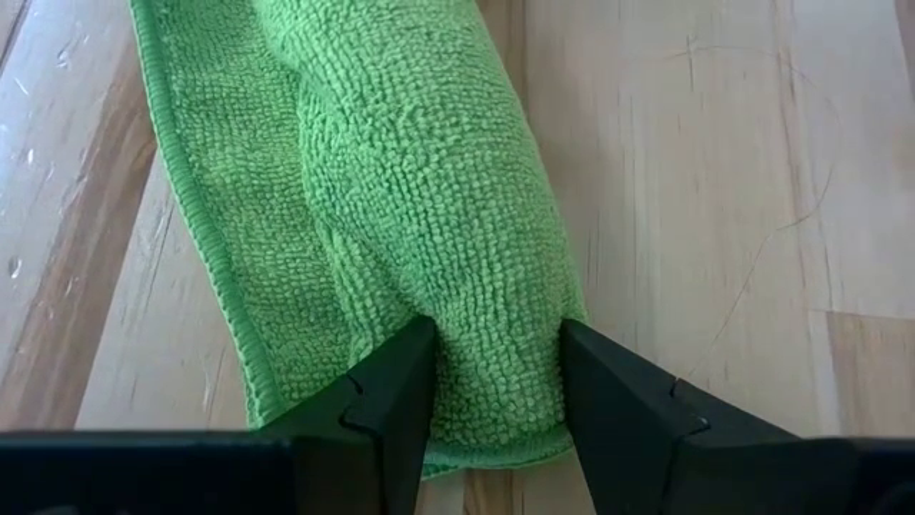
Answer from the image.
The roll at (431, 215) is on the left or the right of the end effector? Left, I think.
